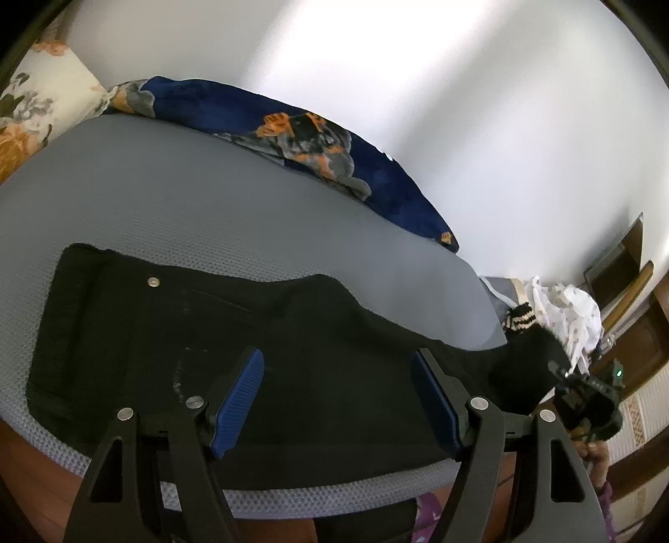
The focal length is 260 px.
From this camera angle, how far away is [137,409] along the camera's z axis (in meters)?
0.13

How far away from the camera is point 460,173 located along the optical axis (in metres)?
0.62

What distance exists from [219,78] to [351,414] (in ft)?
2.25

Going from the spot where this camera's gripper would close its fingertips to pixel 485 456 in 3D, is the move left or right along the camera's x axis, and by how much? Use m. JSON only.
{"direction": "right", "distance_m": 0.040}

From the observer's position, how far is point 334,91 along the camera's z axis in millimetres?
468

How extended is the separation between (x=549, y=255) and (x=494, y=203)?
49.8 cm

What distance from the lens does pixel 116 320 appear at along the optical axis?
14.5 centimetres

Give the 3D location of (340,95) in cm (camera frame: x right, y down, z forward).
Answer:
(1.3, -42.8, 47.5)

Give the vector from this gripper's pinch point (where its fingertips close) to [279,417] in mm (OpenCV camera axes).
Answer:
(-46, 80, 64)

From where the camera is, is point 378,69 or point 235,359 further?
point 378,69

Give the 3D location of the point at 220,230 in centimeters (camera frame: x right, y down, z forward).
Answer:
(-14.8, -6.7, 30.6)

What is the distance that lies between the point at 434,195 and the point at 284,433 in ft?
2.29

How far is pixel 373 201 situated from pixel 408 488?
1.812ft

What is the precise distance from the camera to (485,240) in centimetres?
79.5

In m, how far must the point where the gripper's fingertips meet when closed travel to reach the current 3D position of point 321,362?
0.13

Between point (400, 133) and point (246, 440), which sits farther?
point (400, 133)

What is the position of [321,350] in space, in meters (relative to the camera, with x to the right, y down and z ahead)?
(-0.014, 0.070, 0.258)

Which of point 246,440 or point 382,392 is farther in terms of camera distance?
point 382,392

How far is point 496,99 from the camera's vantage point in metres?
0.44

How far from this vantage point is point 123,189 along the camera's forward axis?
24.6 cm

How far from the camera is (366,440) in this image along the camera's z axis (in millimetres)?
219

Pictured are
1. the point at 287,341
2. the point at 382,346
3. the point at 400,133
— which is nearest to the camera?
the point at 287,341

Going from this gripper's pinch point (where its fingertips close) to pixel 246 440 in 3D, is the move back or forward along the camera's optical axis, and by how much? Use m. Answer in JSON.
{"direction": "forward", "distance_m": 0.036}

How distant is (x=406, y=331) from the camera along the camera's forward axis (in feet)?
1.17

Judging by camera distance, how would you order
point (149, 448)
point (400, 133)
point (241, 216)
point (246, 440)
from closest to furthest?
1. point (149, 448)
2. point (246, 440)
3. point (241, 216)
4. point (400, 133)

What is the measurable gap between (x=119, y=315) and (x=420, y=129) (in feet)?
2.22

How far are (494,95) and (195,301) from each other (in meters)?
0.76
